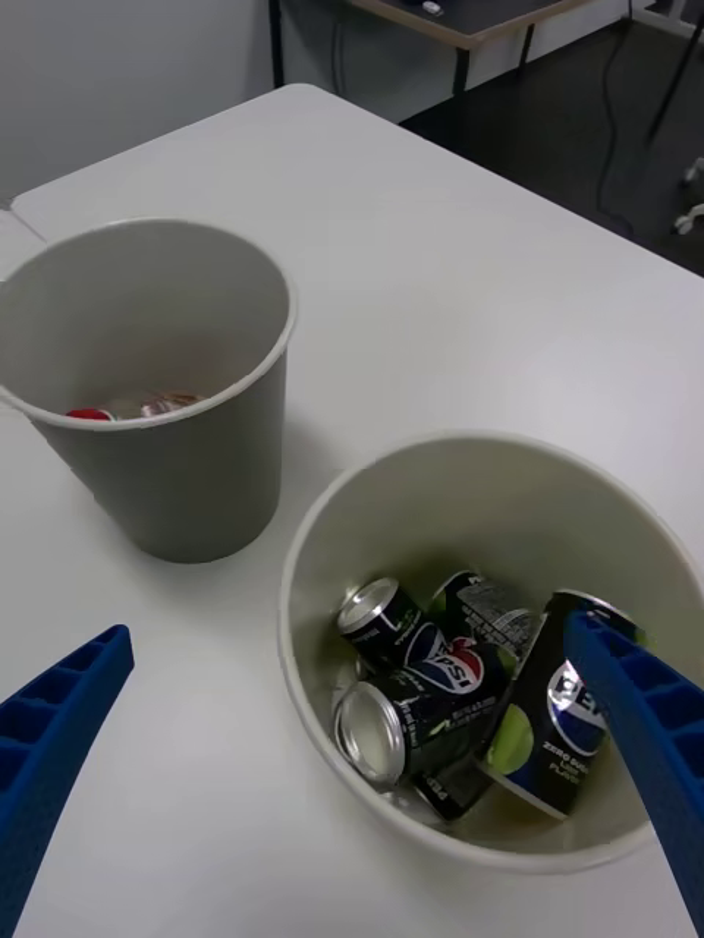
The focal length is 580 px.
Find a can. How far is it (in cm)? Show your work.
Pixel: (382, 623)
Opposite edges: (359, 653), (416, 605)
Size in pixels = √((416 - 359)² + (653 - 605)²) = 75 px
True size ≈ 5.0 cm
Distance from the camera = focal length · true size / size in pixels = 580 · 5.0 / 75 = 38.7 cm
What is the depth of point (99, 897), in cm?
37.7
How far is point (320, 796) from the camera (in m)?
0.42
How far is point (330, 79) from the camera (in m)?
2.26
